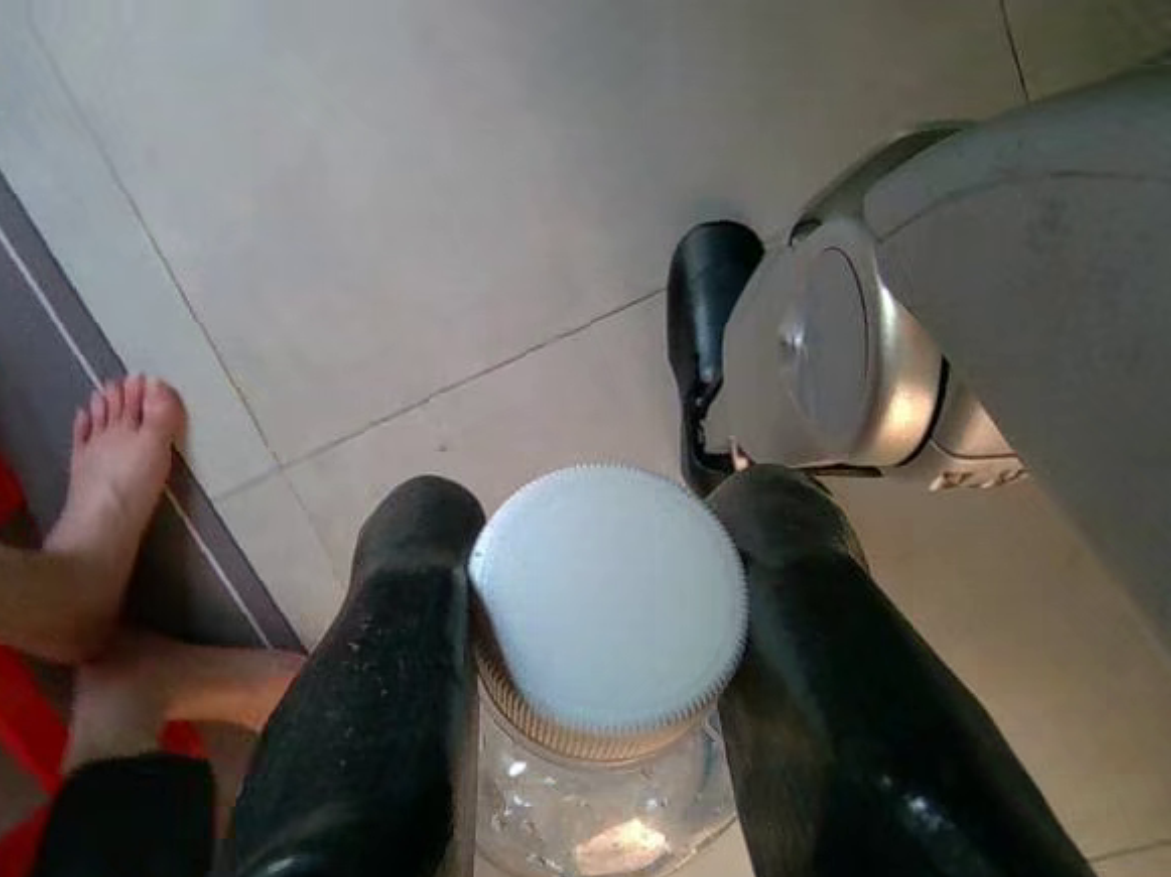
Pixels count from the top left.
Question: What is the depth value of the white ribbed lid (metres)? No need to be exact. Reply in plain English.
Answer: Around 0.08 meters.

